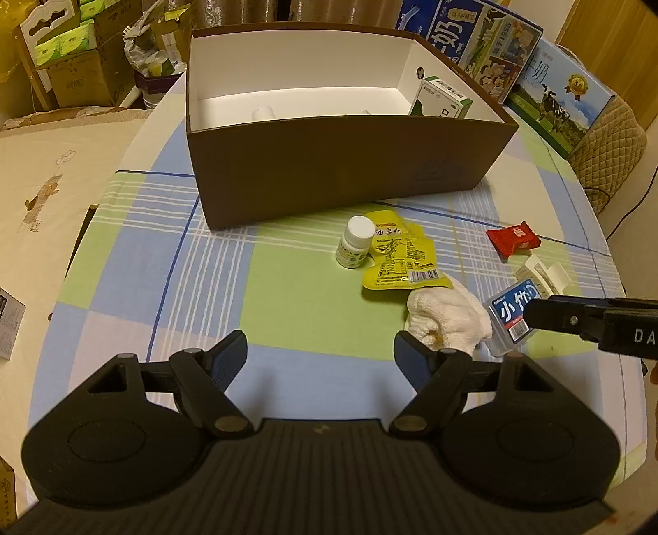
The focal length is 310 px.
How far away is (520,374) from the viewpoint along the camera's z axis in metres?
0.08

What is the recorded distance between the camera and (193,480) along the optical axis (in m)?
0.04

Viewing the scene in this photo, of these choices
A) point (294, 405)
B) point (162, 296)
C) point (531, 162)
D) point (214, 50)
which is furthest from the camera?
point (531, 162)

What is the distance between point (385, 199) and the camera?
13.19 inches

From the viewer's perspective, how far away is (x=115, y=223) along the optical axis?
0.27 meters

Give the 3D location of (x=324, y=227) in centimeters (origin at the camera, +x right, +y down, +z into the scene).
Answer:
(0.3, -3.4, 30.8)

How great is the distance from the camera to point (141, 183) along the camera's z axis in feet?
0.99

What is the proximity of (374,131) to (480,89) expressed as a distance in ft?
0.69

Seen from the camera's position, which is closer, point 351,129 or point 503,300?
point 351,129

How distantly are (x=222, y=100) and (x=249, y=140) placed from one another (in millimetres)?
255

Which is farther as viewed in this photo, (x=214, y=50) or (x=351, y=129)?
(x=214, y=50)

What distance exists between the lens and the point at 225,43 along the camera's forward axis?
31.7cm

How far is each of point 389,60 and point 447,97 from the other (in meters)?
0.21

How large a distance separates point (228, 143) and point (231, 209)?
0.256 ft

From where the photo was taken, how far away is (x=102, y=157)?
666 mm

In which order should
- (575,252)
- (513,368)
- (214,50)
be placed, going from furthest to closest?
1. (575,252)
2. (214,50)
3. (513,368)

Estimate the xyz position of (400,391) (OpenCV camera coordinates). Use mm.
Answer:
(65, 108, 232)

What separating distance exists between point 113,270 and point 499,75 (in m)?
0.72

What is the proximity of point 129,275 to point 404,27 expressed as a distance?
547mm

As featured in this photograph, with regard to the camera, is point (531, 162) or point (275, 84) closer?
point (275, 84)

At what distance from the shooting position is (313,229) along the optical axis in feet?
1.00

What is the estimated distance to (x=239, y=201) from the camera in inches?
10.19

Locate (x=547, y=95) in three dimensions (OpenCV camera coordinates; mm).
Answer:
(487, -357, 453)
